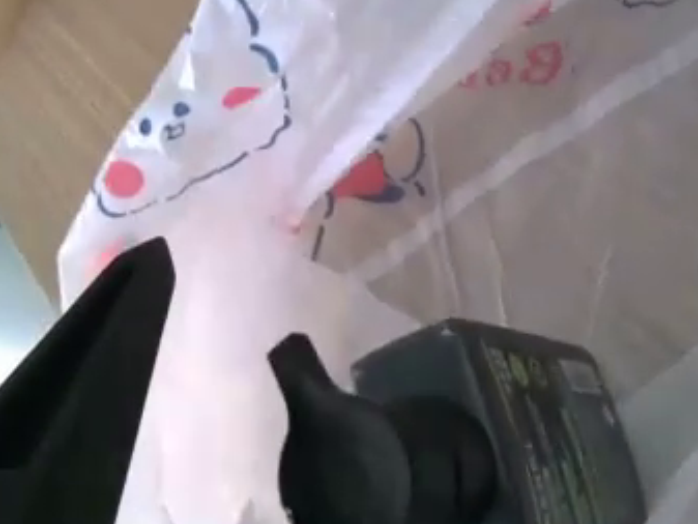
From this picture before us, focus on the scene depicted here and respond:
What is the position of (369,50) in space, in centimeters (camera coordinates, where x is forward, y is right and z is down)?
(16.4, 0.5, -5.1)

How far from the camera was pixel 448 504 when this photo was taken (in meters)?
0.122

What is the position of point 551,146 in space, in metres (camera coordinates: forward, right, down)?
(0.240, 0.073, -0.041)

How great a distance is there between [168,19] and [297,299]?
0.209 metres

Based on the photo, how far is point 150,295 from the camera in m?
0.114

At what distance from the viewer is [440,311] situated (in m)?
0.253

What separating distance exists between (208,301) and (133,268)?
0.123m

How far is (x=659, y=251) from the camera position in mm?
206

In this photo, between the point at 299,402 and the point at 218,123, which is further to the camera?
the point at 218,123

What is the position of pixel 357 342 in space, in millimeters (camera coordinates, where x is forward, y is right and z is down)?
(261, 4, 31)

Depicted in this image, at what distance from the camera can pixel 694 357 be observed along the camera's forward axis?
19.0cm

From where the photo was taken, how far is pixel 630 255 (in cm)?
21.1

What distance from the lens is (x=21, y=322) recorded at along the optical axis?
1681mm

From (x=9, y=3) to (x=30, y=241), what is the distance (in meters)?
0.199

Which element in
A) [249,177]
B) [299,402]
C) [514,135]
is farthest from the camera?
[514,135]

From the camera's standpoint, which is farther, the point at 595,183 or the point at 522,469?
the point at 595,183

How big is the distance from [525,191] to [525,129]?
0.023 metres

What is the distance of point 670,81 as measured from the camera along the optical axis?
0.713ft

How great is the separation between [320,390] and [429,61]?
0.308 ft

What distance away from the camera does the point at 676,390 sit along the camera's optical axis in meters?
0.189

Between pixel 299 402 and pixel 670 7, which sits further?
pixel 670 7

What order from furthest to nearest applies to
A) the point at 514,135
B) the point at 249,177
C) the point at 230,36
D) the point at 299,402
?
the point at 514,135
the point at 249,177
the point at 230,36
the point at 299,402

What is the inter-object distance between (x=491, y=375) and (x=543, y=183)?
113 mm
